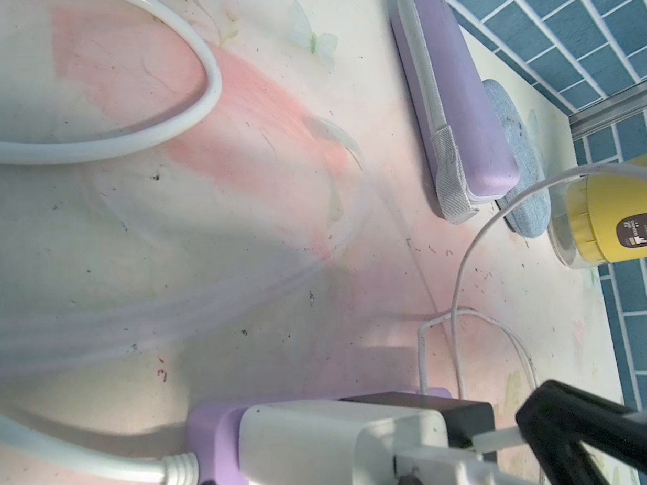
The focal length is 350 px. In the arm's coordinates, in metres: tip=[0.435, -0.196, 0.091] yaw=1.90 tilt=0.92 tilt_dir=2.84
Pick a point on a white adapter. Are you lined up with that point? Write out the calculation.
White adapter: at (317, 450)
Spot straight below the gripper: (285, 474)
Error right in the image ≈ 0.004 m
Error up in the image ≈ 0.007 m
Image right, in the arm's axes = (cos(yaw), sin(yaw)) = (cos(1.90), sin(1.90)) = (-0.323, 0.946)
Image up, in the arm's axes = (-sin(yaw), cos(yaw)) = (-0.946, -0.323)
Move = error right · image right + error up · image up = 0.004 · (-0.323, 0.946) + 0.007 · (-0.946, -0.323) = (-0.008, 0.002) m
Target = tip + move = (0.435, -0.196) + (-0.008, 0.002) = (0.427, -0.194) m
Length of the move = √((-0.008)² + 0.002²) = 0.008 m
Lined up (within 0.02 m)? 0.008 < 0.02, so yes
